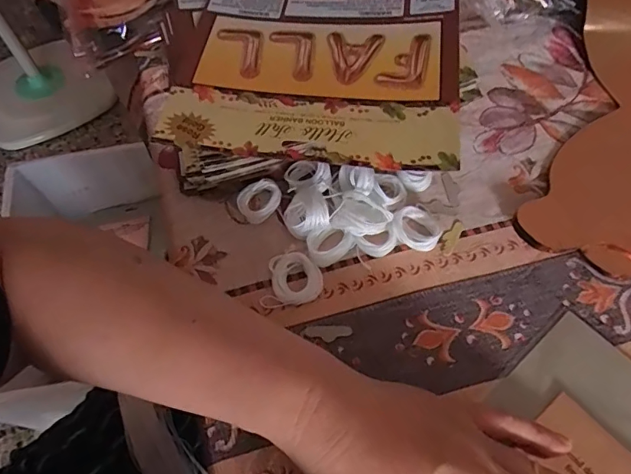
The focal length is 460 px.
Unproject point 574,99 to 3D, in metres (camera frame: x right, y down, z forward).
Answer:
(0.205, -0.108, 0.363)

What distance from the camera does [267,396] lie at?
215 millimetres

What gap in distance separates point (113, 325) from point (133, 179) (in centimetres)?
79.1

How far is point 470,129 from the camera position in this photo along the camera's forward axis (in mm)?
351

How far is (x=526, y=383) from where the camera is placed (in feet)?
0.866

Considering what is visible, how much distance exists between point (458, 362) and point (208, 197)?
7.76 inches

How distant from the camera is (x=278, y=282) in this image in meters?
0.294

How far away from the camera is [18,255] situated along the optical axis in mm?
252

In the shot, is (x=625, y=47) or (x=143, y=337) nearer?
(x=143, y=337)

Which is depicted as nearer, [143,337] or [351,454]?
[351,454]

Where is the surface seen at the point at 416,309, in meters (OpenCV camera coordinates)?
(0.063, 0.045, 0.287)

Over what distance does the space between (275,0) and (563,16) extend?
246 mm

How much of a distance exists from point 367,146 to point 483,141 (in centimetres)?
10.7

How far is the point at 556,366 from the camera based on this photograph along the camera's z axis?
10.52 inches

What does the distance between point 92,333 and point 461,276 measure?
0.718ft

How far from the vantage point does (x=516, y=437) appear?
9.36 inches

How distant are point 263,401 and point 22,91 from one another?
4.579 ft

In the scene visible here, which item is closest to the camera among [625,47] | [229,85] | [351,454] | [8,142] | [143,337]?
[351,454]

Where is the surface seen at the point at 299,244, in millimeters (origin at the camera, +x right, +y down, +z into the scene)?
(-11, 5, 307)

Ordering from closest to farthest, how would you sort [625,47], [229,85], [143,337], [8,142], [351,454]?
[351,454] < [143,337] < [229,85] < [625,47] < [8,142]

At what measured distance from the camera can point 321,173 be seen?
0.307 metres

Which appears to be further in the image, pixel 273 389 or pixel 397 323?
pixel 397 323

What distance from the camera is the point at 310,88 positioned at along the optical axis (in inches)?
12.65
